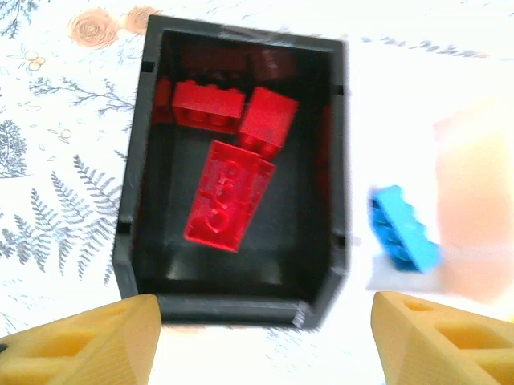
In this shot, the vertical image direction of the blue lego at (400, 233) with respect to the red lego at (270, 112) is down.
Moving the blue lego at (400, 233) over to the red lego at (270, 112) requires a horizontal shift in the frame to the left.
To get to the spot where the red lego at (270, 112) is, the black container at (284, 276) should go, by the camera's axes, 11 mm left, 120 mm up and 12 mm back.
